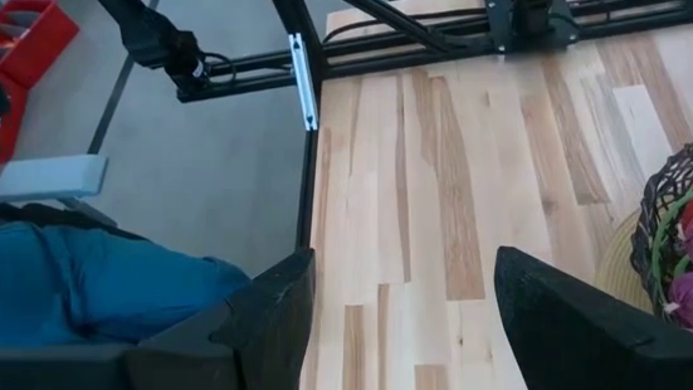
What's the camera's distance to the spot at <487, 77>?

655 mm, roughly.

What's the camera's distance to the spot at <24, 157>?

2520 mm, roughly.

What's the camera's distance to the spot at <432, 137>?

628 mm, roughly.

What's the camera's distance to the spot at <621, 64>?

594 mm, roughly.

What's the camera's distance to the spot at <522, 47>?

636 mm, roughly.

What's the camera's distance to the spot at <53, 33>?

2948 mm, roughly.

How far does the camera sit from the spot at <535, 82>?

It's 622 mm away.

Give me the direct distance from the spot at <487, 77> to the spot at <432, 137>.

Roughly 144 mm in a straight line.

